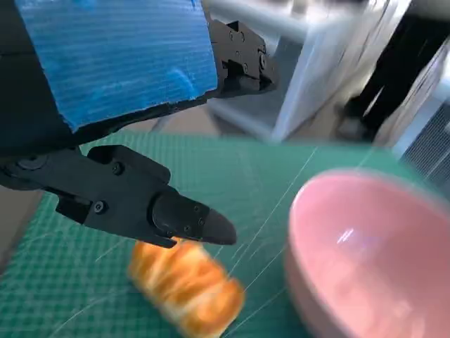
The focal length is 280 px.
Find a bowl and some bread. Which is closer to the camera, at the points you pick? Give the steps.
Bowl: pixel (373, 253), depth ~ 31.3 cm
Bread: pixel (184, 288), depth ~ 23.4 cm
Depths: 23.4 < 31.3
Answer: bread
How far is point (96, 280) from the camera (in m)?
0.257
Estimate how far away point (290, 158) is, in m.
0.466
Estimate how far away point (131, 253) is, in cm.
26.2
